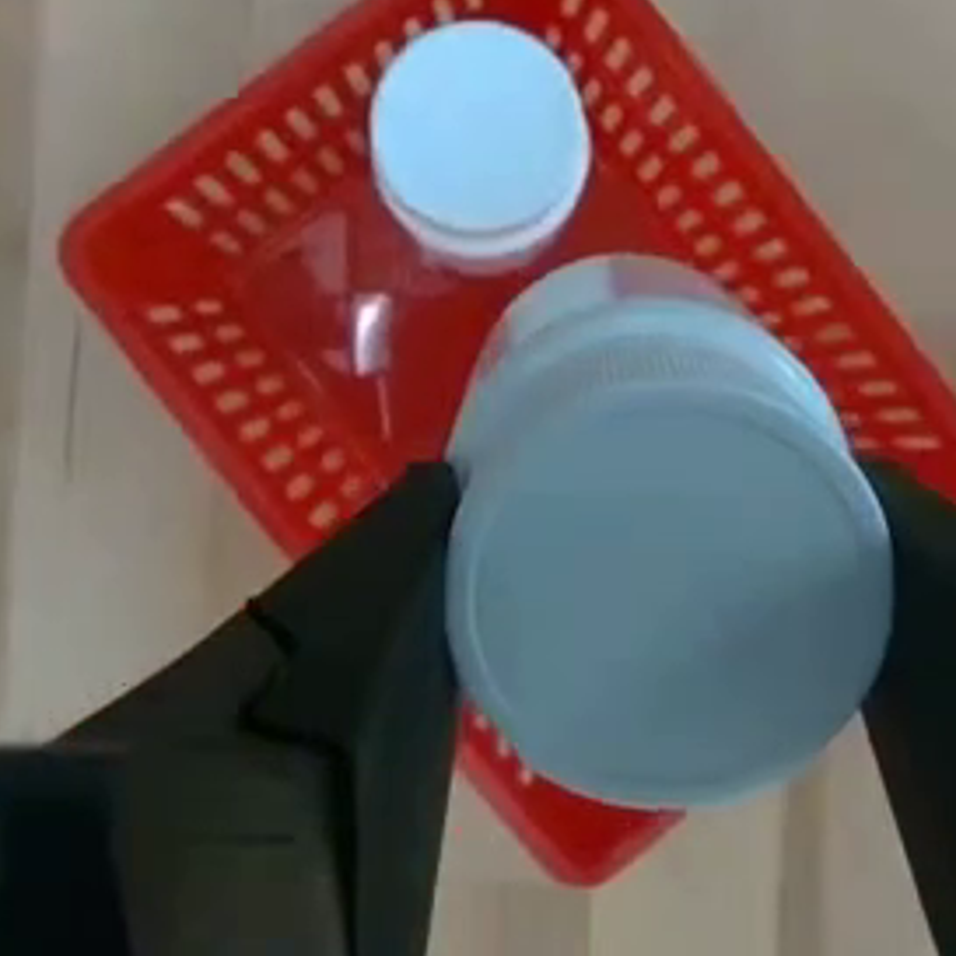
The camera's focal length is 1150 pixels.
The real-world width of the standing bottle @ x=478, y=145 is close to 4 cm.
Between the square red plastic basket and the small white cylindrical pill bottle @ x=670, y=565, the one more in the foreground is the small white cylindrical pill bottle.
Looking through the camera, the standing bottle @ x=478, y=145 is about 19 cm away.
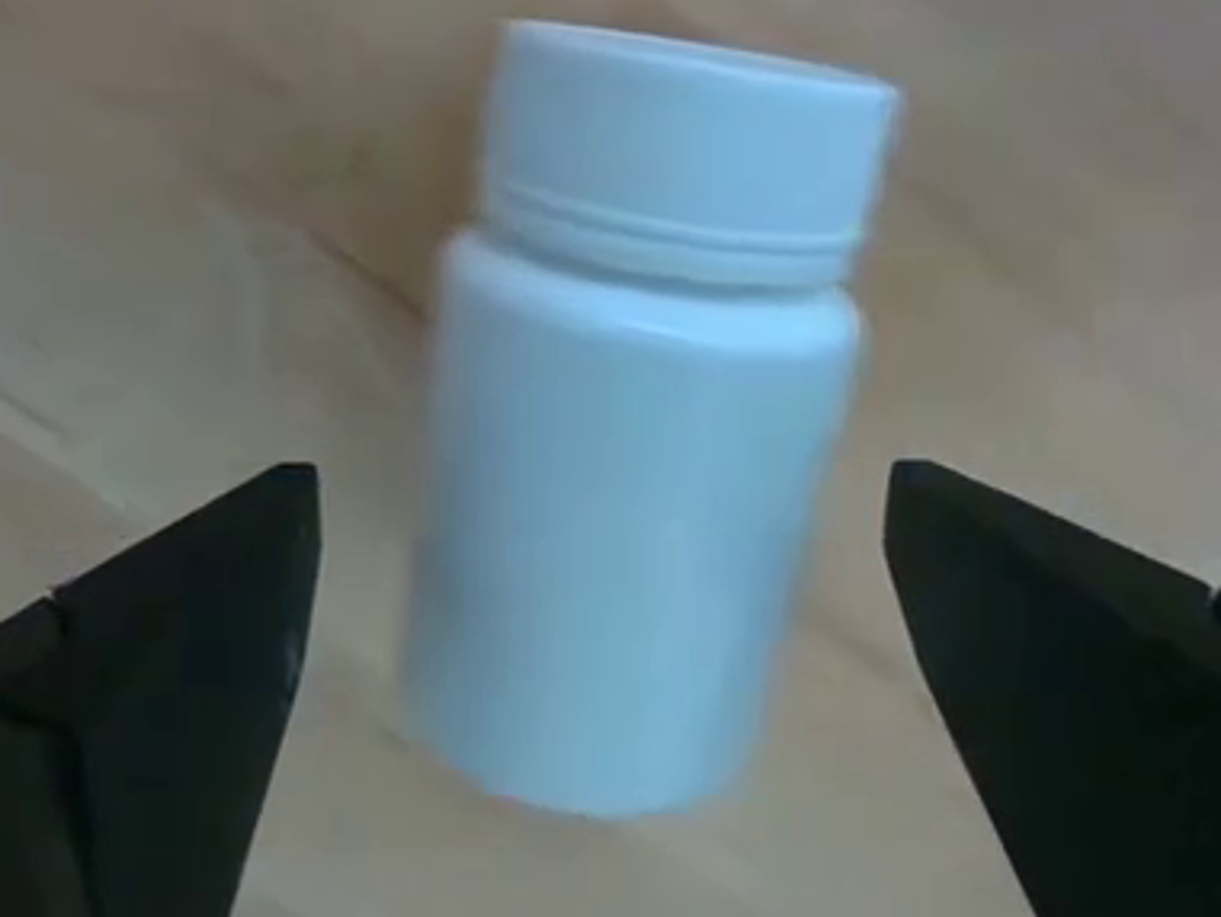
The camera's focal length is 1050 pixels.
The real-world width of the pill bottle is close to 4 cm.
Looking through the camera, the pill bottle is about 9 cm away.
